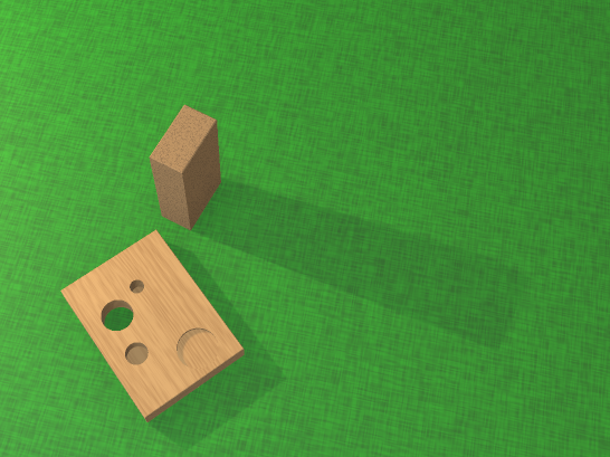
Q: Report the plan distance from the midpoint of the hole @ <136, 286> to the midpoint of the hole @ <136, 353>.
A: 5.9 centimeters
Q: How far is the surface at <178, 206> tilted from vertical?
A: 0°
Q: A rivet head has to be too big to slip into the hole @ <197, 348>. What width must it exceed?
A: 3.5 centimeters
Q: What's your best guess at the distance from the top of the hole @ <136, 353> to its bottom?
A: 1.2 centimeters
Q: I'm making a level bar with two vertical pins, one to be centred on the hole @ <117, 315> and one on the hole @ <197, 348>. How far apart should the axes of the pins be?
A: 7.5 centimeters
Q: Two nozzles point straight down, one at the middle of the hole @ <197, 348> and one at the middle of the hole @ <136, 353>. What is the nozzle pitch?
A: 5.1 centimeters
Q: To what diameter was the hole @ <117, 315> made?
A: 2.8 centimeters
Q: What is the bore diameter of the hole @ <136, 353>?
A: 1.9 centimeters
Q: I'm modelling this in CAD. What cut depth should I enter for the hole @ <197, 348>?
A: 0.3 centimeters
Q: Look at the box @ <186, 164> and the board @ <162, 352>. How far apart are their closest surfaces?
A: 2.0 centimeters
